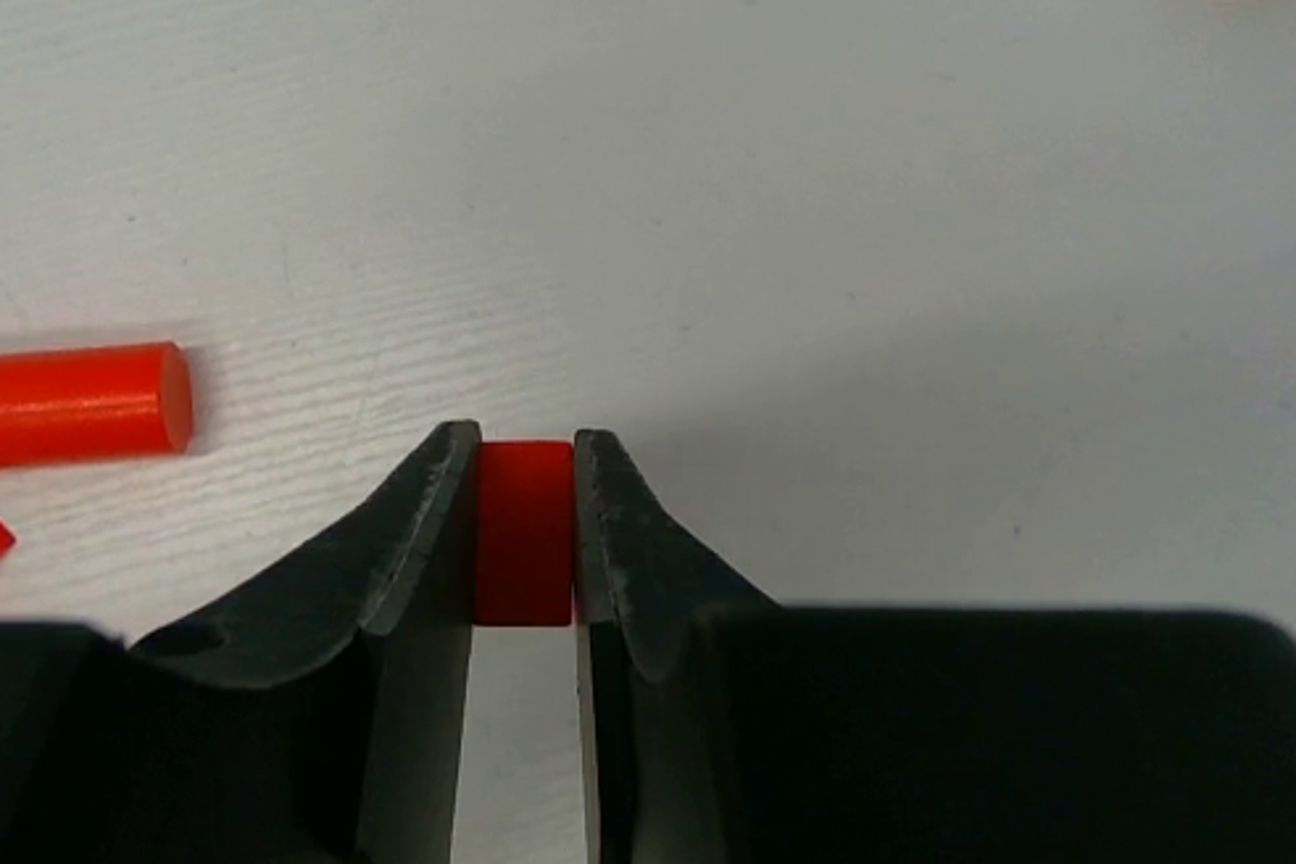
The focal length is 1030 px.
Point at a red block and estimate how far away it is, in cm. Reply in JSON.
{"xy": [528, 475], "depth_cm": 13.9}
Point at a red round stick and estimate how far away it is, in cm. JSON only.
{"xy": [98, 401], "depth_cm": 20.4}
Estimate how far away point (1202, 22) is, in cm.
25.8
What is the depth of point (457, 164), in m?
0.238
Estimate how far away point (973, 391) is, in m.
0.241
